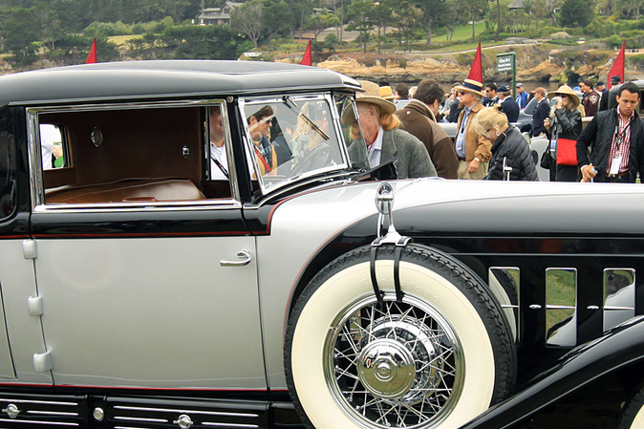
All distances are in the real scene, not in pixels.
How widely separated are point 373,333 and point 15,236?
1686 millimetres

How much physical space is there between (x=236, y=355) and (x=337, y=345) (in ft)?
1.79

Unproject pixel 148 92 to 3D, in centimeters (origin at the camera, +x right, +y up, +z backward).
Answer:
(-73, 52, -409)

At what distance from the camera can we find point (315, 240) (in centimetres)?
391

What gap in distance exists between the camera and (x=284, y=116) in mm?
4399

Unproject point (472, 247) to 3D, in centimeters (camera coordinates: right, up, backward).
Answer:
(61, -14, -385)

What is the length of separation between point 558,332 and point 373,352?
818 mm

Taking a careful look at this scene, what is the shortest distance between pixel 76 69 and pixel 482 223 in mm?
1888

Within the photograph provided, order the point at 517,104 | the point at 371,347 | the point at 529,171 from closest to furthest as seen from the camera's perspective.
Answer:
1. the point at 371,347
2. the point at 529,171
3. the point at 517,104

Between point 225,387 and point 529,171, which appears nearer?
point 225,387

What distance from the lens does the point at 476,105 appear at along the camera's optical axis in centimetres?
981

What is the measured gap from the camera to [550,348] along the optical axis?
154 inches

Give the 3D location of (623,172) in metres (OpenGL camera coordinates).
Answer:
(2.60, 0.36, -8.21)

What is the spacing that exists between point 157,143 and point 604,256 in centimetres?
232

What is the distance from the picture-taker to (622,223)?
3711 mm

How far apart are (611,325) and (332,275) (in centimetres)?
116

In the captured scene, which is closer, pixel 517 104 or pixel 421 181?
pixel 421 181

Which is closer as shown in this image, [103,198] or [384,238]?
[384,238]

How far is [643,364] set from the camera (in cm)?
338

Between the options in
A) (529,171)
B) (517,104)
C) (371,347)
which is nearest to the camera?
(371,347)

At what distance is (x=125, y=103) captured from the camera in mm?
4128

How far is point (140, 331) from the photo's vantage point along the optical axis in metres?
4.17

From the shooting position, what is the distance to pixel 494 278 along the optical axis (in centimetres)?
389
